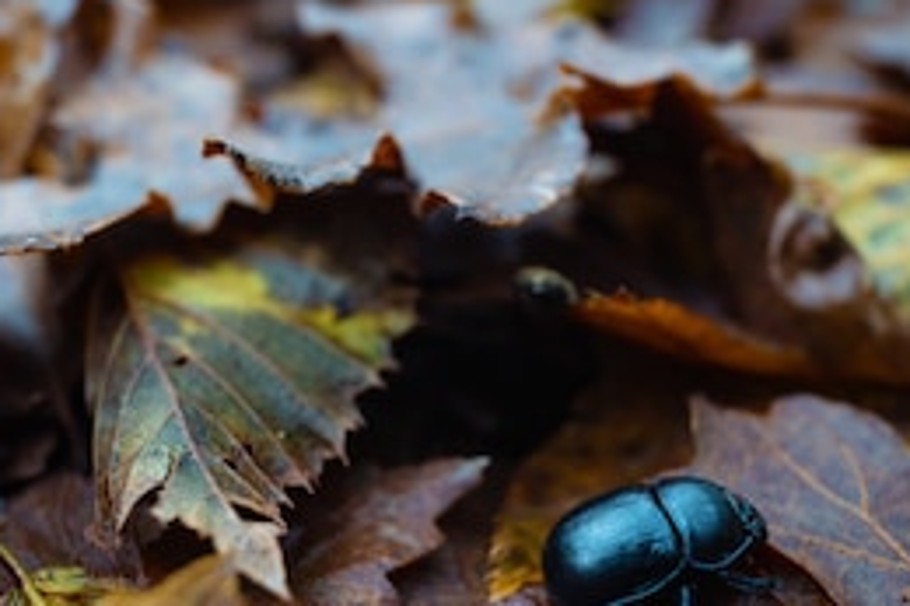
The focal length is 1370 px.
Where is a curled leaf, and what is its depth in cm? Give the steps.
Pixel: (236, 387)
Edge pixels: (124, 520), (344, 260)
Span in the image = √((344 − 124)² + (520 − 260)²) = 341 px
Physical span ≈ 2.7 cm
Depth = focal length × physical span ÷ span in the image = 1370 × 2.7 ÷ 341 = 10.8 cm
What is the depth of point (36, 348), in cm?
12.3
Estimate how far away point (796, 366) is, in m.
0.122
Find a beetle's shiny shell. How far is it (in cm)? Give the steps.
Pixel: (645, 548)
Edge pixels: (547, 583), (754, 509)
Span in the image = √((754 − 547)² + (583 − 509)²) = 220 px
Physical span ≈ 1.7 cm
Depth = focal length × physical span ÷ span in the image = 1370 × 1.7 ÷ 220 = 10.6 cm
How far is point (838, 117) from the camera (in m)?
0.152
